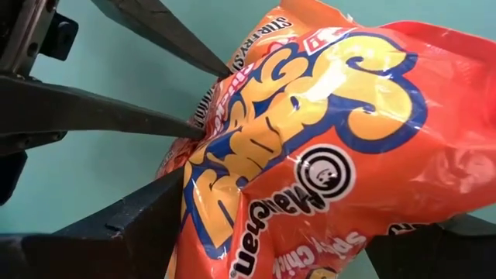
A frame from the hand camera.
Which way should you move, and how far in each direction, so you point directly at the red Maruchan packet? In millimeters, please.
right 12 mm, up 31 mm

